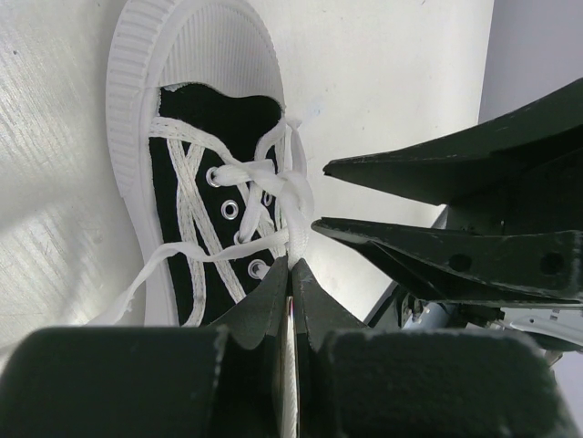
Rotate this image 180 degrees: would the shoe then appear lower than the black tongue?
no
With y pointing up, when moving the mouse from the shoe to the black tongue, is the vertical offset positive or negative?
positive
